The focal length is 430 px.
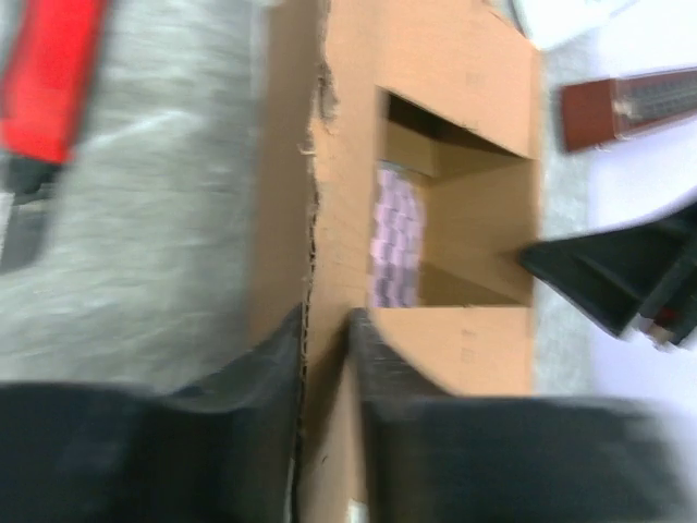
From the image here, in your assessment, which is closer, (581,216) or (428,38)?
(428,38)

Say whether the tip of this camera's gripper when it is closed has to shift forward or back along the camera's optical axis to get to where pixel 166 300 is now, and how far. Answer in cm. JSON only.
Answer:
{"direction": "forward", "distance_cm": 7.8}

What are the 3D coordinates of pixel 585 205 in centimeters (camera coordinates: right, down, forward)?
(37.0, -9.1, 65.7)

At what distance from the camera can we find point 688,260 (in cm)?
21.4

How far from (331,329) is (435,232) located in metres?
0.22

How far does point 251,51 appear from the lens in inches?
10.32

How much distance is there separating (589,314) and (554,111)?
429 millimetres

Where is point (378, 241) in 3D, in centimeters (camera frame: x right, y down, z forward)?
(2.1, -1.6, 29.2)

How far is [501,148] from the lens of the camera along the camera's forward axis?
302mm

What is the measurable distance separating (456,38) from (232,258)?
0.595ft

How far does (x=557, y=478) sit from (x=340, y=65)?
0.16 meters

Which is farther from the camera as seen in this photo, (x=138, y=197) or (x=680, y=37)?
(x=680, y=37)

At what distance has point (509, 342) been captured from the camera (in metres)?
0.27

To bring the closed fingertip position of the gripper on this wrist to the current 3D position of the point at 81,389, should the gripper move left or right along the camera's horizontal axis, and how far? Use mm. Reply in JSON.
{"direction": "left", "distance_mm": 16}

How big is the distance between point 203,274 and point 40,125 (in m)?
0.10

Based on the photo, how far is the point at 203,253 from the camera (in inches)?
9.49

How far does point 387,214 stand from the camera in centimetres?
30.3

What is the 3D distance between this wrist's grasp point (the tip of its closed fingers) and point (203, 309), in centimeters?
11.9

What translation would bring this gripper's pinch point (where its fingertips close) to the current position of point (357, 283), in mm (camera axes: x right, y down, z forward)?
(10, -11, 7)

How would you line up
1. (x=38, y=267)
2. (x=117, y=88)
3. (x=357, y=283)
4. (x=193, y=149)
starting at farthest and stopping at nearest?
(x=193, y=149) > (x=117, y=88) > (x=38, y=267) > (x=357, y=283)

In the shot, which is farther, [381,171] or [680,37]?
[680,37]

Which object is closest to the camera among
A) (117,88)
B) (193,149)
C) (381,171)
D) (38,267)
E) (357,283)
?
(357,283)

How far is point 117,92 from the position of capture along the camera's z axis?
0.21m

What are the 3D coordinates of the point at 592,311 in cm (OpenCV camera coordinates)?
(14.2, 2.7, 24.4)

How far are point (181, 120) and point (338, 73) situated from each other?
11.8 centimetres

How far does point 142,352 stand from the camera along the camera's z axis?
219 millimetres

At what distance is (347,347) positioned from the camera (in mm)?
147
